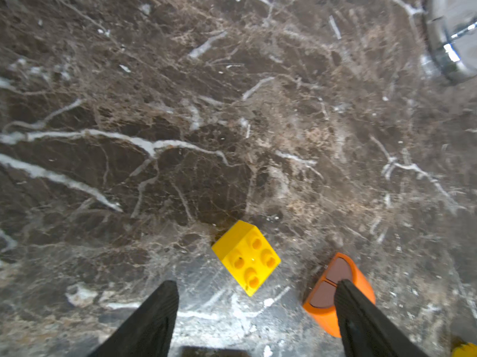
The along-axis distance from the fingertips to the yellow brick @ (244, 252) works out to 3.6 cm.
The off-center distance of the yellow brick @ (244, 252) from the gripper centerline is 0.7 cm to the left.
